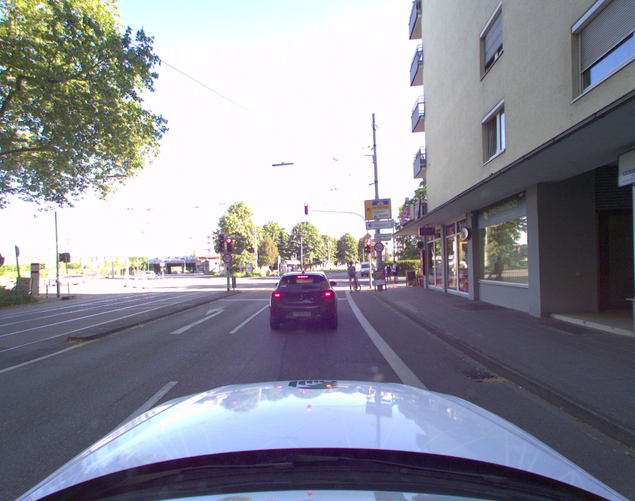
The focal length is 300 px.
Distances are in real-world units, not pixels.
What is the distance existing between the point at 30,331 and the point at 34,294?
15.0 metres

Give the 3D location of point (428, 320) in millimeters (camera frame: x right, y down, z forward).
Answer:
(2816, 1773, 7543)

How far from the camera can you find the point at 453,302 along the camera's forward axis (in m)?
10.1

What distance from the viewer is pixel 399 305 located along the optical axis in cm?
1044

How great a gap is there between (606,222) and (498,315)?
3.28 meters

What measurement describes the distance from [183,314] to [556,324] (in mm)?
10310

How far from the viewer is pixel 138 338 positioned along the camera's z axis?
638 cm

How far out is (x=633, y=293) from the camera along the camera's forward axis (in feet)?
16.7

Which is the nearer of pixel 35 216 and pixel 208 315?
pixel 208 315

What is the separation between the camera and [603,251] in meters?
7.33

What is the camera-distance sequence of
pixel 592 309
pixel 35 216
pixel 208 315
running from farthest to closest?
pixel 35 216
pixel 208 315
pixel 592 309

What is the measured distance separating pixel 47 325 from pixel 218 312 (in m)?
4.72

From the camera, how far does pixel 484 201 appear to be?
938cm

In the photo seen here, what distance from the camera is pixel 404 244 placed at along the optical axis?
4104 cm

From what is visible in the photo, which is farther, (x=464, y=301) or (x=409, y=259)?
(x=409, y=259)

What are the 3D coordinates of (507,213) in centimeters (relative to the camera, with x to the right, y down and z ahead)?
(547, -102, 882)

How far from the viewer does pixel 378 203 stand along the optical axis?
17799mm

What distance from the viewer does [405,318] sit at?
8.62 m

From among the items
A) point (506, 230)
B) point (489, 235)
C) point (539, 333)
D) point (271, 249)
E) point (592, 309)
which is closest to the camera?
point (539, 333)

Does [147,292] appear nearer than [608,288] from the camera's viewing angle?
No

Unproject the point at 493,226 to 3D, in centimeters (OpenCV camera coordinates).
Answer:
(625, -83, 1081)

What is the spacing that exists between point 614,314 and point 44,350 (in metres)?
11.7

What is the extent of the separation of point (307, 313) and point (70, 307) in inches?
489
